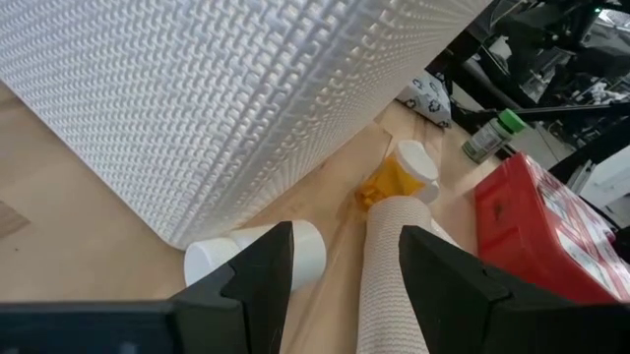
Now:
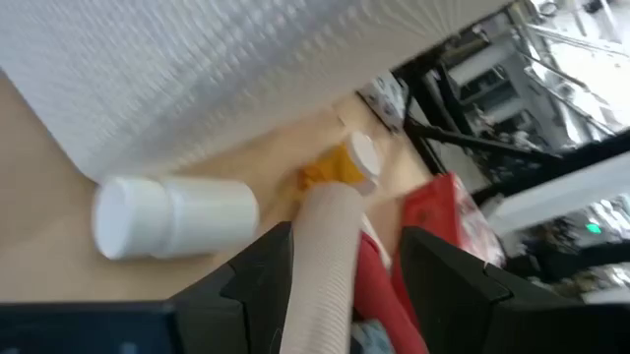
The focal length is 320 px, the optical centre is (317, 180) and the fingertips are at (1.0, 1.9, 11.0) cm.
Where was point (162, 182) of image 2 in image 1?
[232, 236]
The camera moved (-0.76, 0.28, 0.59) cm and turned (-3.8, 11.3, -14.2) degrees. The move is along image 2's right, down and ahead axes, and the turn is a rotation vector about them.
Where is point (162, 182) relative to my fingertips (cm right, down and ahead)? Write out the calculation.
In image 1: (232, 236)
Lens distortion: small, but the parallax is too slight for a reliable depth
Depth by eye ≈ 16.4 cm
Right of the camera = (x - centre x) * depth / focal length = (162 - 317) * 16.4 / 320 = -7.9 cm
Down from the camera = (y - centre y) * depth / focal length = (182 - 180) * 16.4 / 320 = 0.1 cm
From the fingertips = (right, down, depth) - fingertips = (-7.9, 0.1, 16.4) - (1.0, 1.9, 11.0) = (-8.9, -1.8, 5.4) cm
Is that point where the fingertips would close? no
